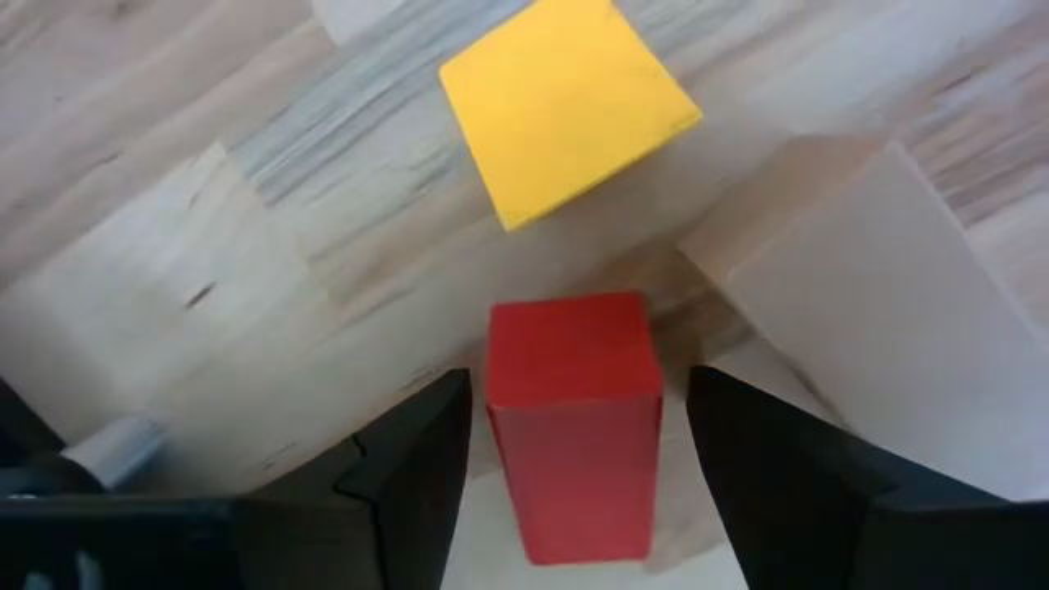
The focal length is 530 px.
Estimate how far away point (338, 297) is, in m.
0.109
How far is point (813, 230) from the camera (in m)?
0.074
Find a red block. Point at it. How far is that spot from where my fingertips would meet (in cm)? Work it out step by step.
Where the fingertips would meet: at (579, 393), depth ≈ 11.0 cm
Red block: at (574, 367), depth ≈ 9.0 cm
Ahead = object depth - fingertip depth = 9.0 - 11.0 = -2.0 cm
Right of the fingertips ≈ -0.3 cm
Down from the fingertips ≈ -0.8 cm
Total distance = √(ahead² + right² + down²) = √((-2.0)² + (-0.3)² + (-0.8)²) = 2.2 cm
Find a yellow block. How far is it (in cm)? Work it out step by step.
Position in the image: (569, 104)
Opposite edges: (472, 150), (644, 46)
Size in pixels = √((644 - 472)² + (150 - 46)²) = 201 px
Actual size ≈ 3.0 cm
Distance from the camera = focal length × actual size / size in pixels = 530 × 3.0 / 201 = 7.9 cm
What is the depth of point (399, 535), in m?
0.067
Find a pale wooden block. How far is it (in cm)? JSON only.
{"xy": [831, 248], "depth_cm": 7.5}
